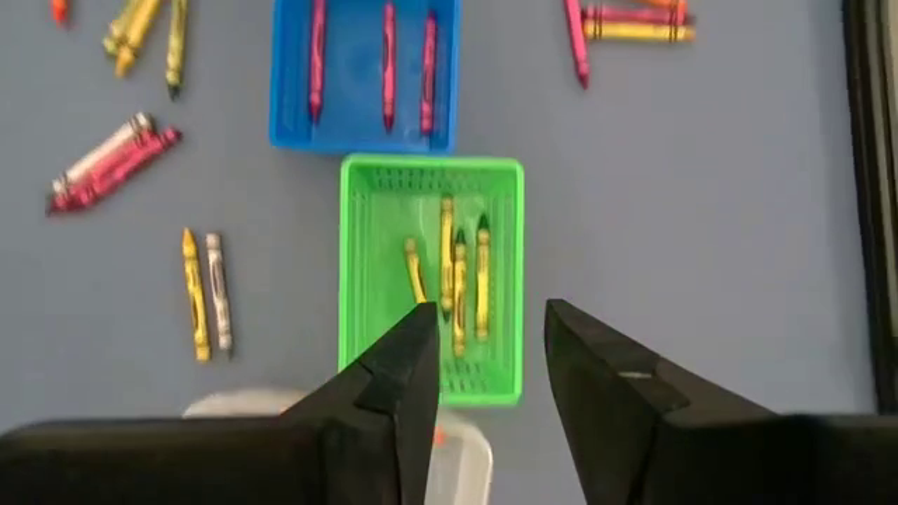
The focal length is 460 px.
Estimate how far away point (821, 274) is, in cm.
36.3
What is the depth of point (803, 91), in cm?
36.3
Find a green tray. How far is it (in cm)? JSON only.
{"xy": [431, 274], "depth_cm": 33.3}
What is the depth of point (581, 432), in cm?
8.3
